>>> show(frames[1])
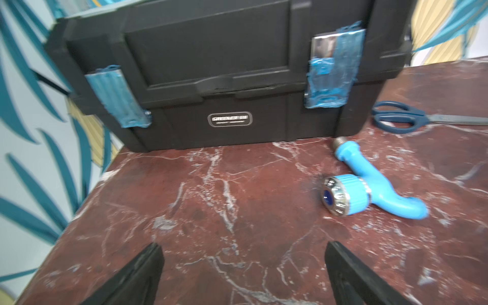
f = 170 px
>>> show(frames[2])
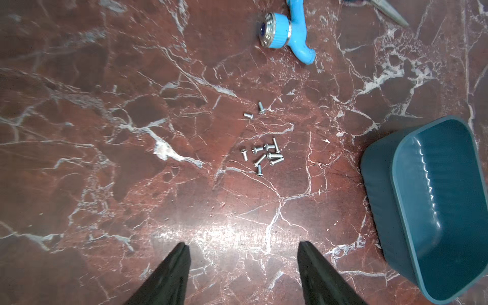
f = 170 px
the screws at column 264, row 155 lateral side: right
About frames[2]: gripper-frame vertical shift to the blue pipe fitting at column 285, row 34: up by 0.117 m
